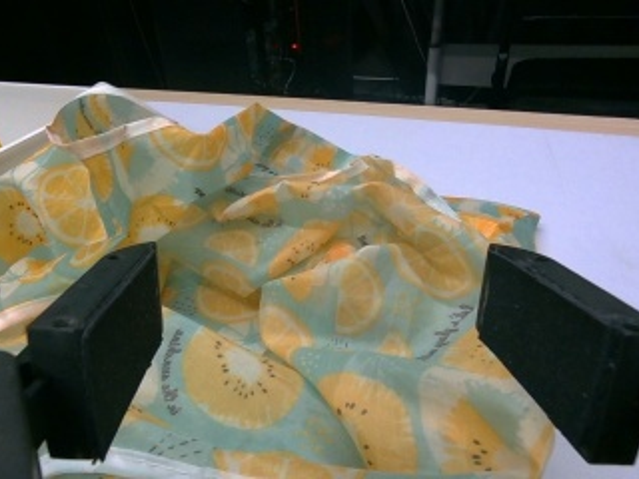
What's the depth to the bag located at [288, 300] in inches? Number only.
7.7

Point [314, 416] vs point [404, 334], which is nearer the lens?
point [314, 416]

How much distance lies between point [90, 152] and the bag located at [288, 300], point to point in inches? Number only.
4.1

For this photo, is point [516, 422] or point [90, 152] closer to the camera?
point [516, 422]

